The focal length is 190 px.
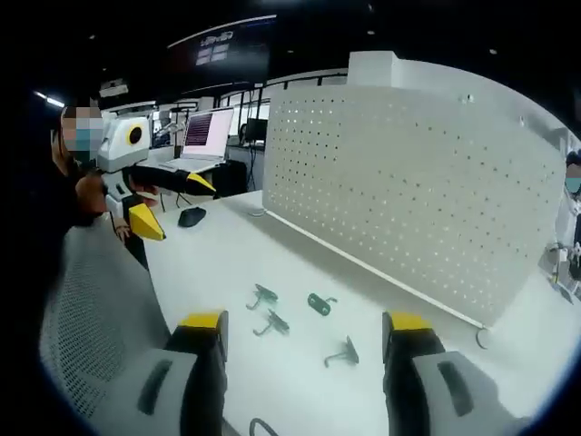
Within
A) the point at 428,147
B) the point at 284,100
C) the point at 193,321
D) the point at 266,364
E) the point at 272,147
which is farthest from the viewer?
the point at 272,147

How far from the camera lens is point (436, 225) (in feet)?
0.896

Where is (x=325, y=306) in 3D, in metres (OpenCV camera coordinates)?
(0.037, 0.129, 0.275)

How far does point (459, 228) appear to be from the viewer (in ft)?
0.794

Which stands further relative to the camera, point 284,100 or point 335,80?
point 335,80

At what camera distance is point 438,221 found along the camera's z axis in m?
0.268

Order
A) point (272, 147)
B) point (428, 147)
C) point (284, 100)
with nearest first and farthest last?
point (428, 147) < point (284, 100) < point (272, 147)

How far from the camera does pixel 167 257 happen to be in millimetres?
339

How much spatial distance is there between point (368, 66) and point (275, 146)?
2.813 metres

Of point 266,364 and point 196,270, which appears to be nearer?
point 266,364

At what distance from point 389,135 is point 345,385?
1.274 ft

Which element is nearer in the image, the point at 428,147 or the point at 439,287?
the point at 428,147

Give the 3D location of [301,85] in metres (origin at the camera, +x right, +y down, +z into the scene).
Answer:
(0.009, -3.203, 3.674)

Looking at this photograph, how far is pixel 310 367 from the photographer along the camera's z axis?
0.194m

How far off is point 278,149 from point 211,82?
0.463m

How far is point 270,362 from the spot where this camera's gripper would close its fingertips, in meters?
0.148

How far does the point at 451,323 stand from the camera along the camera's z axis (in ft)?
0.806

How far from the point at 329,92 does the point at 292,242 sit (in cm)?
35.8

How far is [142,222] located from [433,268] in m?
0.431

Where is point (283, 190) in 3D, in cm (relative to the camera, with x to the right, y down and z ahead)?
(-4.8, -8.8, 51.7)

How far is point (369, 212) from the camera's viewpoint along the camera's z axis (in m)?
0.360

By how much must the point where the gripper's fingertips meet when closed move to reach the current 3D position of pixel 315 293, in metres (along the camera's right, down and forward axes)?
(0.013, 0.068, 0.191)

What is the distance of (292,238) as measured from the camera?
1.565 feet

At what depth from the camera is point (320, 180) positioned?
42.3 centimetres

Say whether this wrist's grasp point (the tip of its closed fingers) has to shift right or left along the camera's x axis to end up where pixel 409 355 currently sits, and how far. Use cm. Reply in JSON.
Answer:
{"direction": "right", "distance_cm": 3.4}

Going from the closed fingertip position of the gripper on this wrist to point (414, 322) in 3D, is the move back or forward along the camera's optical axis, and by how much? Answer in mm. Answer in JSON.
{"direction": "back", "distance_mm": 46}

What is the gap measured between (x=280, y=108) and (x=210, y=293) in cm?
46.4
